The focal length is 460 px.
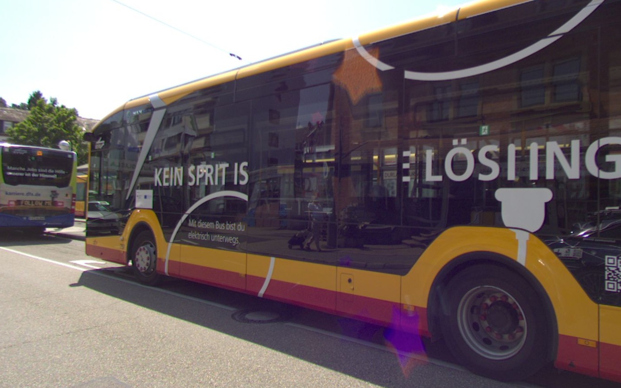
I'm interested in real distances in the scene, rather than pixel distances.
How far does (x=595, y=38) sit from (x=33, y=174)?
16972 millimetres

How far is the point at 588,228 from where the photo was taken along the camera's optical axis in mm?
3253

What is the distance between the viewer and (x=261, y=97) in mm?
5855

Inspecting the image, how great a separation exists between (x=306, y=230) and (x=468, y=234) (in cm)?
184

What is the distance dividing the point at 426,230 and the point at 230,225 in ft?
9.49

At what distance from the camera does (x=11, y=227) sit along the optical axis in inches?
627

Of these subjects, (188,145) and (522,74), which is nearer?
(522,74)

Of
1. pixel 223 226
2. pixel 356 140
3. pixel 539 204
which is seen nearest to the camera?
pixel 539 204

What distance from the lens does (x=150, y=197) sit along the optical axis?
7.71m

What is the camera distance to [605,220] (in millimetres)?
3142

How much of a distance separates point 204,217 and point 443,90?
3918 mm

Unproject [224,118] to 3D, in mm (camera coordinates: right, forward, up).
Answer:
(-1195, 6470, 1036)

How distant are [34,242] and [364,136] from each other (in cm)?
1273

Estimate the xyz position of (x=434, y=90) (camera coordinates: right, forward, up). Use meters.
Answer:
(1.19, 4.34, 0.96)

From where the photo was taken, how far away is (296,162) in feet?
29.1

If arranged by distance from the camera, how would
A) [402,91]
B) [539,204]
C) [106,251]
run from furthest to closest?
[106,251], [402,91], [539,204]

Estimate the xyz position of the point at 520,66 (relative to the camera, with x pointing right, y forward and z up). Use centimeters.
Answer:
(173, 371, 102)

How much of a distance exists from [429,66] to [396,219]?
1422mm

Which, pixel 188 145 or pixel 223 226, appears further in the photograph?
pixel 188 145

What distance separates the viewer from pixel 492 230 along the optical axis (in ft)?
12.2

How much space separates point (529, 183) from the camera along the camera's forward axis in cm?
352

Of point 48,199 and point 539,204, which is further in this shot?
point 48,199

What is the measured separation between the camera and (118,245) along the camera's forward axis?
27.6 ft
